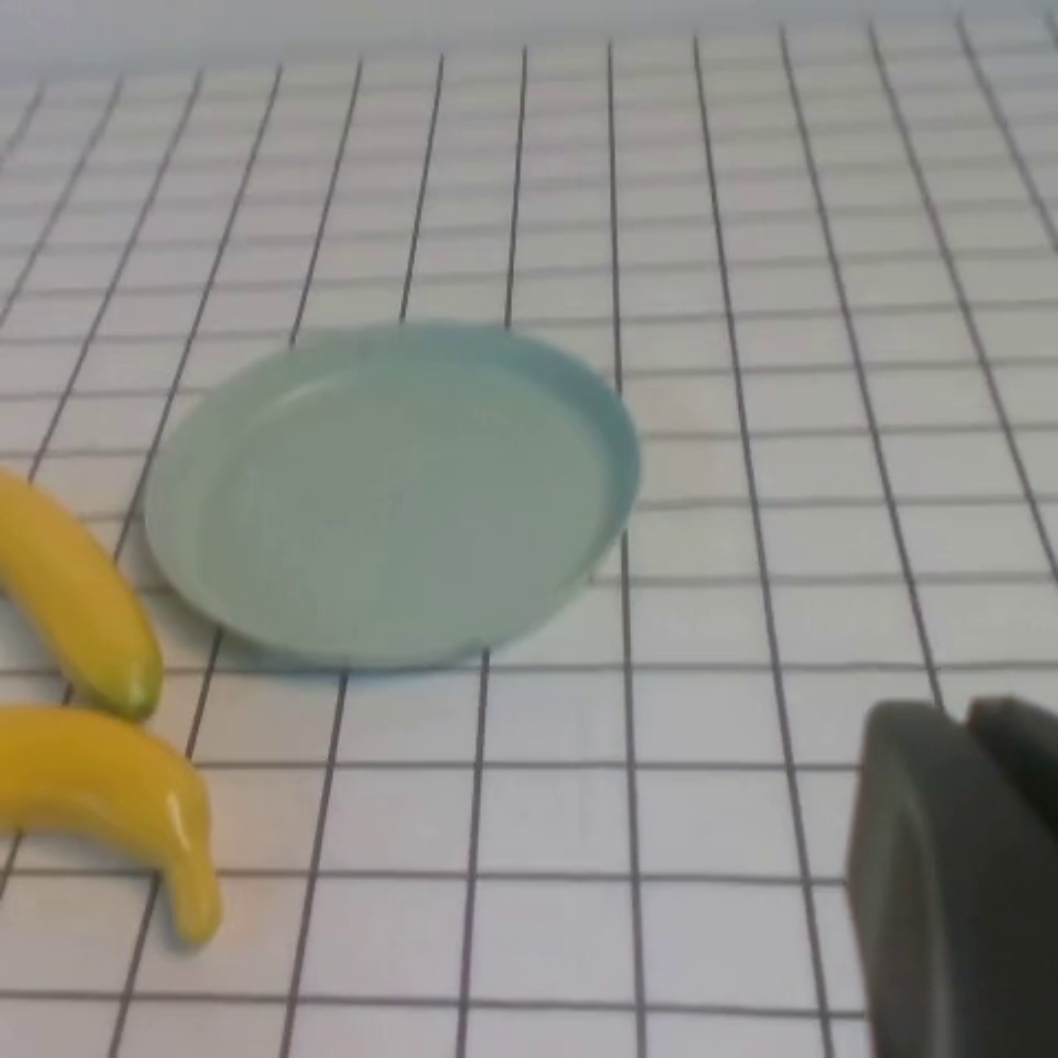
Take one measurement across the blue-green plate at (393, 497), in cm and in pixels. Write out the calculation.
Actual size: about 17.8 cm
Edge pixels: (148, 495), (635, 495)
Apparent size = 635 - 148 = 487 px
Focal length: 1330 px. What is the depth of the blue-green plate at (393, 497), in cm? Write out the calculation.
Depth = focal length * actual size / apparent size = 1330 * 17.8 / 487 = 48.6 cm
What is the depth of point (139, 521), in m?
0.508
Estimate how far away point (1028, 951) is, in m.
0.076
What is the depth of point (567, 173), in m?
0.646
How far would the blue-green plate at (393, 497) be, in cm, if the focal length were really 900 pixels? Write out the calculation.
Depth = focal length * actual size / apparent size = 900 * 17.8 / 487 = 32.9 cm
